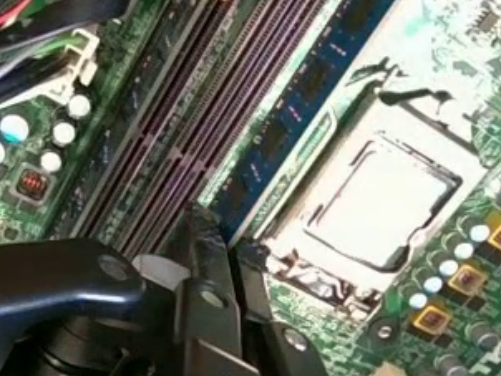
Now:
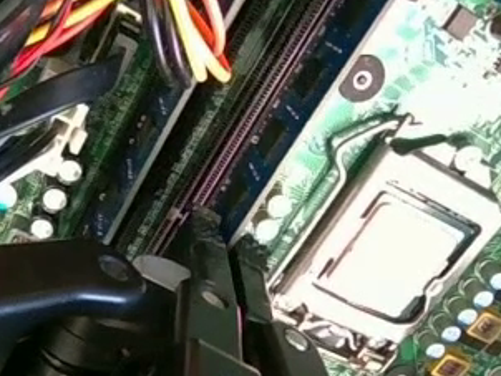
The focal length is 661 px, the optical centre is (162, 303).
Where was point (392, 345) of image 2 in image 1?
[377, 295]
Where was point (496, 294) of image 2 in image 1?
[476, 247]
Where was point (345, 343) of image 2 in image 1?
[333, 292]
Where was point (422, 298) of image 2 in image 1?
[406, 249]
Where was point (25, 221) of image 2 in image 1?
[35, 156]
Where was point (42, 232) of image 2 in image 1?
[50, 166]
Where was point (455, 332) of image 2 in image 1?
[436, 282]
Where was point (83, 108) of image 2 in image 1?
[94, 39]
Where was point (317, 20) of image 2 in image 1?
out of view
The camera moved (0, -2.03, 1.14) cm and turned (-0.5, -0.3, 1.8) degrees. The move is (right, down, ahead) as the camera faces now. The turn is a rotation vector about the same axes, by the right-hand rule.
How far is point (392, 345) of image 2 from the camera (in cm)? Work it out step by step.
Match in image 1: (377, 295)
Lens distortion: small
Without the rotation = (377, 295) rotated by (0.5, 0.3, -1.8) degrees = (380, 282)
Parallax in y = 282 - 345 = -63 px
Pixels from centre = 282 - 303 = -21 px
Depth = (focal length * move down - pixels from centre * move ahead) / parallax = (661 * (-2.03) - (-21) * 1.14) / (-63) = (-1341.83 - (-23.94)) / (-63) = -1317.89 / (-63) = 20.9 cm
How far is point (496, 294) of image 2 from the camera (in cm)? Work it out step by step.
Match in image 1: (476, 247)
Lens distortion: small
Without the rotation = (476, 247) rotated by (0.5, 0.3, -1.8) degrees = (479, 231)
Parallax in y = 231 - 294 = -63 px
Pixels from centre = 231 - 303 = -72 px
Depth = (focal length * move down - pixels from centre * move ahead) / parallax = (661 * (-2.03) - (-72) * 1.14) / (-63) = (-1341.83 - (-82.08)) / (-63) = -1259.75 / (-63) = 20.0 cm
